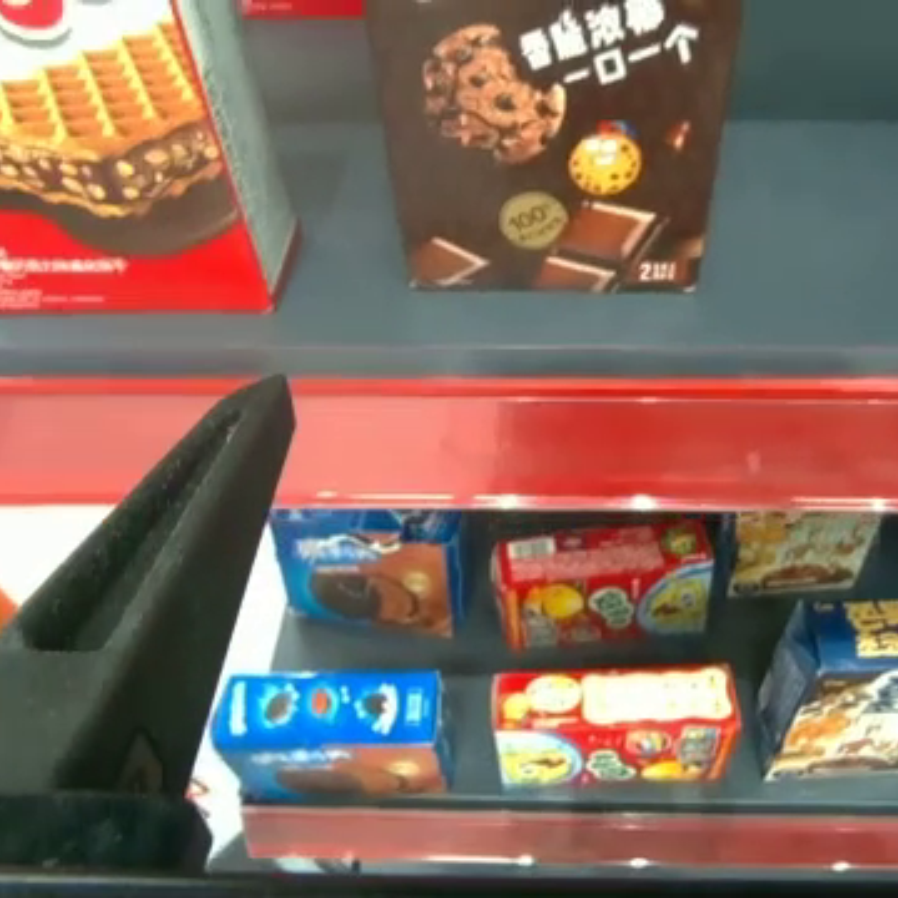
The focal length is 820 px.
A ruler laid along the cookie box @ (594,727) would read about 12.6 centimetres.
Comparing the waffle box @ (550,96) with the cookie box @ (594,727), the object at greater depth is the cookie box.
